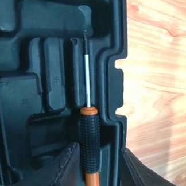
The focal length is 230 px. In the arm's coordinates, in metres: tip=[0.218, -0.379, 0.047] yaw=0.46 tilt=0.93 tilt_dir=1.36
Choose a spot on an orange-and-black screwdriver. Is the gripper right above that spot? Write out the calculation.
Orange-and-black screwdriver: pixel (90, 139)
Spot straight below the gripper: (92, 149)
Gap right in the image ≈ -0.002 m
Gap up in the image ≈ 0.008 m
Image right, in the arm's axes = (cos(yaw), sin(yaw)) = (cos(0.46), sin(0.46)) = (0.896, 0.444)
Image up, in the arm's axes = (-sin(yaw), cos(yaw)) = (-0.444, 0.896)
Move = gap right × image right + gap up × image up = -0.002 × (0.896, 0.444) + 0.008 × (-0.444, 0.896) = (-0.005, 0.006) m
Goal = tip + move = (0.218, -0.379) + (-0.005, 0.006) = (0.213, -0.373) m
Length of the move = √((-0.005)² + 0.006²) = 0.008 m
Lined up (within 0.02 m)? 0.008 < 0.02, so yes
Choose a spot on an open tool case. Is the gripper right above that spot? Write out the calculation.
Open tool case: pixel (27, 58)
Spot straight below the gripper: (92, 149)
Gap right in the image ≈ -0.041 m
Gap up in the image ≈ 0.057 m
Image right, in the arm's axes = (cos(yaw), sin(yaw)) = (cos(0.46), sin(0.46)) = (0.896, 0.444)
Image up, in the arm's axes = (-sin(yaw), cos(yaw)) = (-0.444, 0.896)
Move = gap right × image right + gap up × image up = -0.041 × (0.896, 0.444) + 0.057 × (-0.444, 0.896) = (-0.062, 0.033) m
Goal = tip + move = (0.218, -0.379) + (-0.062, 0.033) = (0.156, -0.346) m
Length of the move = √((-0.062)² + 0.033²) = 0.070 m
Lined up (within 0.02 m)? 0.070 ≥ 0.02, so no
